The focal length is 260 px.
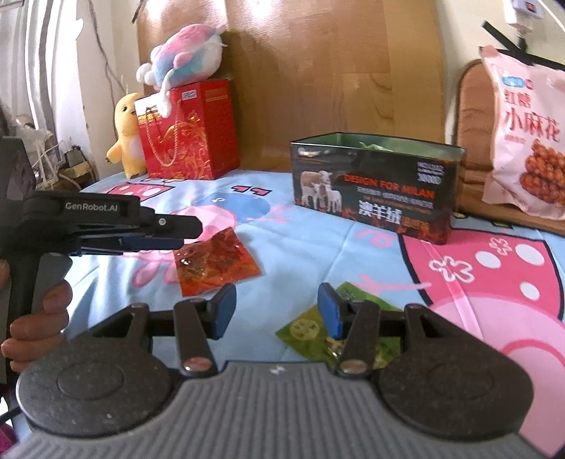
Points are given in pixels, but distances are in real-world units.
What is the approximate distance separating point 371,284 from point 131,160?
1.995 ft

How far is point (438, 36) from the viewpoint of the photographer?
0.265 meters

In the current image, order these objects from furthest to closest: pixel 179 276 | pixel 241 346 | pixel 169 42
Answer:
pixel 169 42
pixel 179 276
pixel 241 346

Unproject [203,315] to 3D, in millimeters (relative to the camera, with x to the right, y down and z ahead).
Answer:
(-25, 31, 86)

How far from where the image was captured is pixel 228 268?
222mm

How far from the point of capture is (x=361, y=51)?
343mm

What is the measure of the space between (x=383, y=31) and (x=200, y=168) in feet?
1.364

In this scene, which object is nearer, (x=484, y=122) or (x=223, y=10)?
(x=484, y=122)

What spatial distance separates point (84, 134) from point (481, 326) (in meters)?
0.963

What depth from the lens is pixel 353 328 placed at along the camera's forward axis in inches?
2.78

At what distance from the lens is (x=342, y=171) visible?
0.271 meters

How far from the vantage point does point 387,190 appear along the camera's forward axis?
0.791ft

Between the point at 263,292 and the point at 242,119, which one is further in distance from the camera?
the point at 242,119

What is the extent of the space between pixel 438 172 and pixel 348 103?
269 mm

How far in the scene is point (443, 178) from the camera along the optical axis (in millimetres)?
195

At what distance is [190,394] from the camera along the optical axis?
4.4cm

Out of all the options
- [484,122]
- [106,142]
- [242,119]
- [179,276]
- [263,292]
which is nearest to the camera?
[263,292]

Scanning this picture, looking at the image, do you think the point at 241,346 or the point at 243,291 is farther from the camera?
the point at 243,291

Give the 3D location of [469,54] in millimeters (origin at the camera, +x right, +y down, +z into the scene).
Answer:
(311, -277, 265)

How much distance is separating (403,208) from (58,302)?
0.304m

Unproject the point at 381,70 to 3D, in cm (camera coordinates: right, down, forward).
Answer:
(17.0, -25.4, 34.7)

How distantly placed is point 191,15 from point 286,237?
1.870 feet

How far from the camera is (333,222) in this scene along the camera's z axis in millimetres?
284
